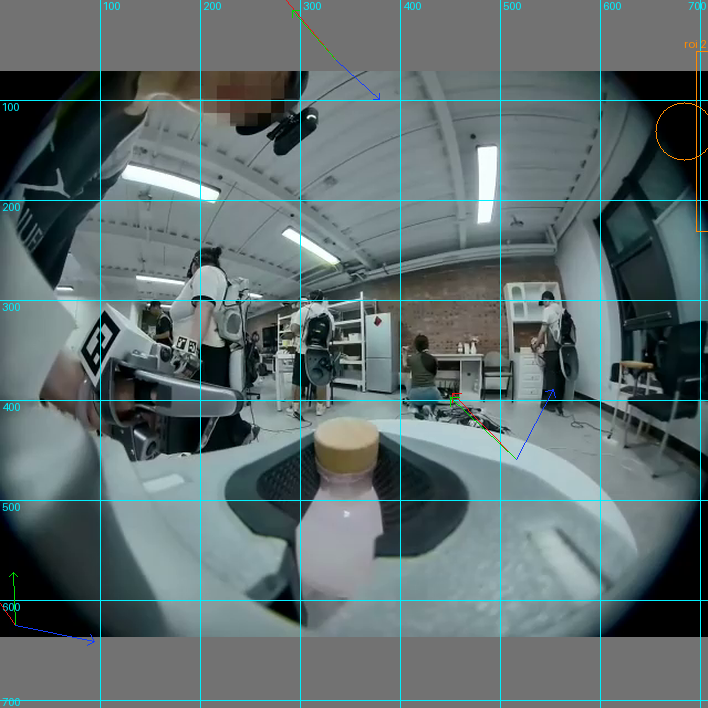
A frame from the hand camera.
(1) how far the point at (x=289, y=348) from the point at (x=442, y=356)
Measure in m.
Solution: 3.71
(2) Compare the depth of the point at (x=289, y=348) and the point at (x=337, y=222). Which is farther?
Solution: point at (x=289, y=348)
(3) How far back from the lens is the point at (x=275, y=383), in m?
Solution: 4.01
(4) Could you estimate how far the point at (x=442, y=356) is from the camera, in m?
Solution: 2.63
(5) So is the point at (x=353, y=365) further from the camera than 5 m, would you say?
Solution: no
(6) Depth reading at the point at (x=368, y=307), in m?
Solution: 3.83
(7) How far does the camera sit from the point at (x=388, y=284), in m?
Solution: 3.58
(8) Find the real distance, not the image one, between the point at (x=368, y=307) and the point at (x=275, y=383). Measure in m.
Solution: 2.98
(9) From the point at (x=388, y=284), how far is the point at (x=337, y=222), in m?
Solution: 1.76
